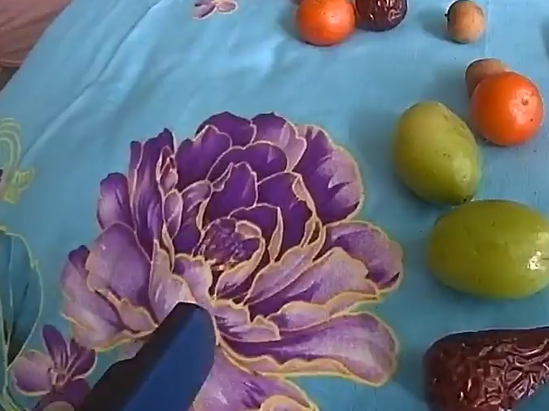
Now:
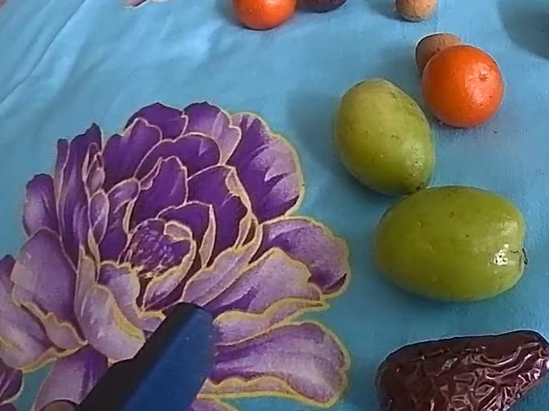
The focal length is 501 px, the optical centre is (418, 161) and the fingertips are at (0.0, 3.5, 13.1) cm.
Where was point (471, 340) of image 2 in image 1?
[505, 332]
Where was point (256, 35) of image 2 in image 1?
[319, 51]
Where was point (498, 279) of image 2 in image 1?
[531, 281]
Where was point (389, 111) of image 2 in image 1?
[442, 131]
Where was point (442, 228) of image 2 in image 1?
[485, 235]
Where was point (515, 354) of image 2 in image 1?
[541, 346]
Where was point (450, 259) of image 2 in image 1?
[491, 262]
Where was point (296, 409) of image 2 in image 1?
[350, 387]
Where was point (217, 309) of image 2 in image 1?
[284, 299]
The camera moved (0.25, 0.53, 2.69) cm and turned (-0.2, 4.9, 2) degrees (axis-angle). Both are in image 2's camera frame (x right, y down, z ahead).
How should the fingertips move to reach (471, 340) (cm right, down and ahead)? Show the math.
Match in image 1: (505, 332)
Lens distortion: too large to triangulate
Depth ≈ 14.3 cm
Right of the camera ≈ 1.6 cm
Down from the camera ≈ 5.4 cm
Offset = (right, down, depth) - fingertips = (1.6, 5.4, 14.3) - (0.0, 3.5, 13.1) = (1.6, 1.9, 1.2) cm
Is that point where the fingertips would close? no
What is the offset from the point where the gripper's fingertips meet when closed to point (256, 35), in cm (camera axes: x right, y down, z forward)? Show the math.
Match in image 1: (319, 51)
Lens distortion: too large to triangulate
Depth ≈ 27.0 cm
Right of the camera ≈ -9.3 cm
Down from the camera ≈ -7.2 cm
Offset = (right, down, depth) - fingertips = (-9.3, -7.2, 27.0) - (0.0, 3.5, 13.1) = (-9.3, -10.7, 13.9) cm
Is that point where the fingertips would close? no
